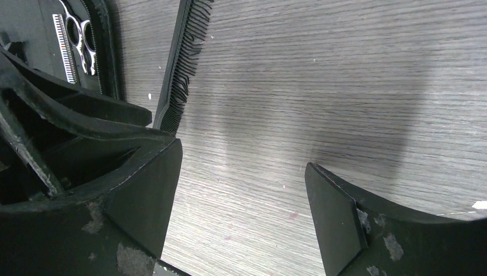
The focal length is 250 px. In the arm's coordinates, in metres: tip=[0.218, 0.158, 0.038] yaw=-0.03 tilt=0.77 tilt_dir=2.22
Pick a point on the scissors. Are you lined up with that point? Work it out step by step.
Scissors: at (78, 29)
Going straight down, the gripper lands at: (261, 152)
Gap right in the picture ≈ -0.172 m
Gap up in the picture ≈ 0.087 m
Picture right, in the arm's axes = (cos(yaw), sin(yaw)) = (cos(-0.03), sin(-0.03)) = (1.000, -0.030)
Picture up, in the arm's axes = (-sin(yaw), cos(yaw)) = (0.030, 1.000)
Move = gap right * picture right + gap up * picture up = -0.172 * (1.000, -0.030) + 0.087 * (0.030, 1.000) = (-0.169, 0.092) m
Goal = tip + move = (0.218, 0.158) + (-0.169, 0.092) = (0.049, 0.250) m
Length of the move = sqrt((-0.169)^2 + 0.092^2) = 0.192 m
Lined up (within 0.02 m)? 0.192 >= 0.02, so no
